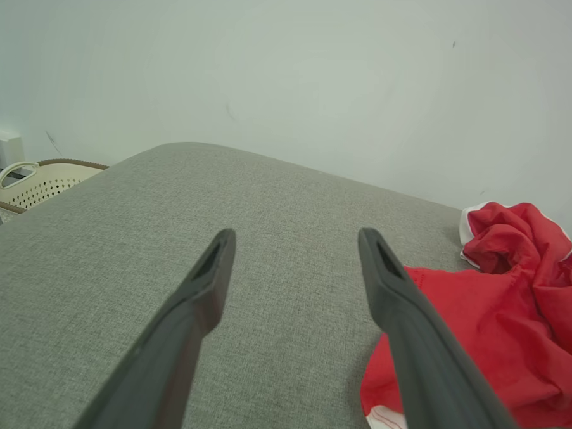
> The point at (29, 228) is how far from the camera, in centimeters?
Roughly 27.4 centimeters from the viewpoint.
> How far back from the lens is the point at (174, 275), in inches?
Estimated at 9.5 inches.
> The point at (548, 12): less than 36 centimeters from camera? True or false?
False.
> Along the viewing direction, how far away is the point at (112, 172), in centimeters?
Somewhere near 38.2 centimeters.
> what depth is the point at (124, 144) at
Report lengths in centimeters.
Maybe 70.5 centimeters.
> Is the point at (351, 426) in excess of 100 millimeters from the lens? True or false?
True.
